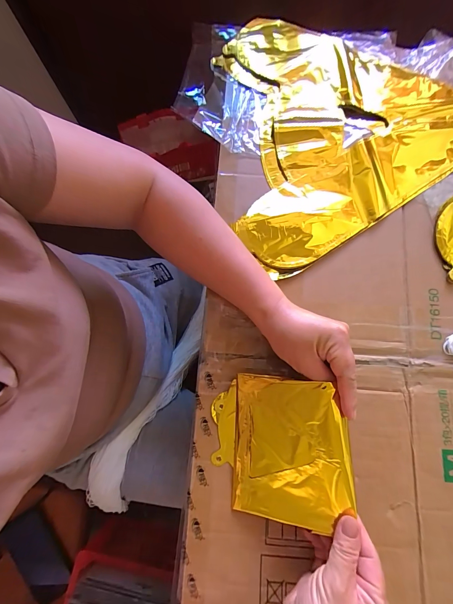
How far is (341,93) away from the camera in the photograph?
43.1 centimetres

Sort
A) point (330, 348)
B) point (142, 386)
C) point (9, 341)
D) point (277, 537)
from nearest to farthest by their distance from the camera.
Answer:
1. point (9, 341)
2. point (330, 348)
3. point (277, 537)
4. point (142, 386)

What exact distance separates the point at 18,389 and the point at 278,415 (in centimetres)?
23.8

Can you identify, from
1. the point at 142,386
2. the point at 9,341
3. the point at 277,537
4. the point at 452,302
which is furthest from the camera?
the point at 142,386

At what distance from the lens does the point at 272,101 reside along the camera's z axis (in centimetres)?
43.7

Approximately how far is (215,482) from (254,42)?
0.632 m

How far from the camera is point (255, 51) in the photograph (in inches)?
17.90

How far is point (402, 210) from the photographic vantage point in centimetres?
39.1

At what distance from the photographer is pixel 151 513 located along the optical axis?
688 mm

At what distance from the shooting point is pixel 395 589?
0.296 metres

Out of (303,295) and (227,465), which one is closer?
(227,465)

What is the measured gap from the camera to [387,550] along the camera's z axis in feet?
1.001

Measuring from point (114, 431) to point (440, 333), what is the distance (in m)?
0.451

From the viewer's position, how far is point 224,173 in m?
0.407

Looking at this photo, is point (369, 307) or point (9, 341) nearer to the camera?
point (9, 341)

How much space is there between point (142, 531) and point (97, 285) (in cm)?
60.0

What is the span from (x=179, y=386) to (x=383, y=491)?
1.059ft

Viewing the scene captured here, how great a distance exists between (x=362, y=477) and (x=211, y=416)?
180 millimetres

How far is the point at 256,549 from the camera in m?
0.309

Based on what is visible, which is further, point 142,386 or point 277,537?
point 142,386

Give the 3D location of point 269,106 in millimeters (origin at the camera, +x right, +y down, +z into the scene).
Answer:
(65, -297, 441)

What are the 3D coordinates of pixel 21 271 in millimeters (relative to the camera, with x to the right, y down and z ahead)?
(-155, -23, 220)

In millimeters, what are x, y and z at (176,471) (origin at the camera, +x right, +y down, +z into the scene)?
(-71, 242, 416)
